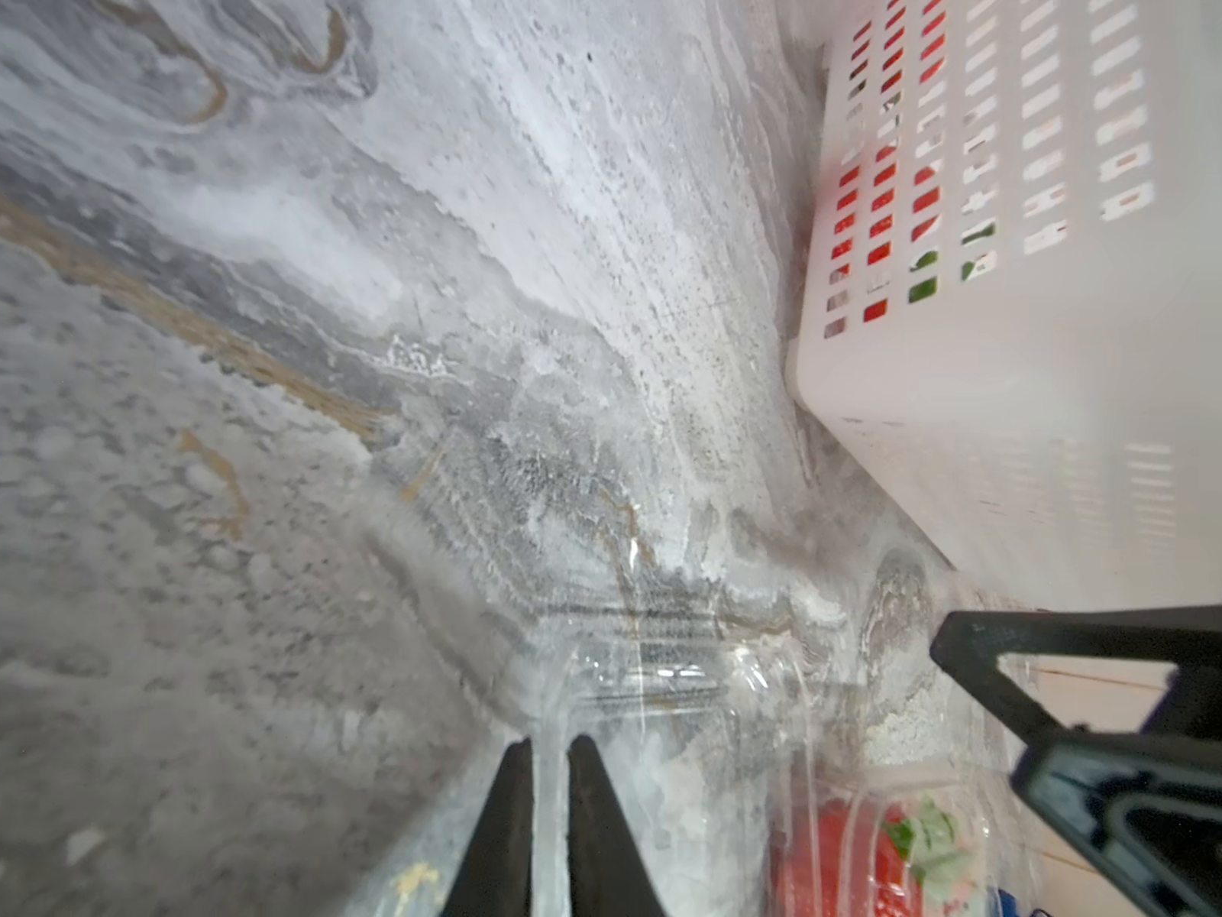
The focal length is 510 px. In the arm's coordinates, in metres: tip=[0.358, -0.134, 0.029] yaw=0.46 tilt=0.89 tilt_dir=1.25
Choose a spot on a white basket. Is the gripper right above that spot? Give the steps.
White basket: pixel (1050, 383)
Where the gripper would land: (505, 737)
Error right in the picture ≈ 0.116 m
Error up in the picture ≈ 0.074 m
Picture right, in the arm's axes = (cos(yaw), sin(yaw)) = (cos(0.46), sin(0.46)) = (0.896, 0.444)
Picture up, in the arm's axes = (-sin(yaw), cos(yaw)) = (-0.444, 0.896)
Move = error right × picture right + error up × picture up = 0.116 × (0.896, 0.444) + 0.074 × (-0.444, 0.896) = (0.071, 0.118) m
New position = tip + move = (0.358, -0.134) + (0.071, 0.118) = (0.429, -0.016) m
Distance to move = √(0.071² + 0.118²) = 0.138 m
Lined up (within 0.02 m)? 0.138 ≥ 0.02, so no
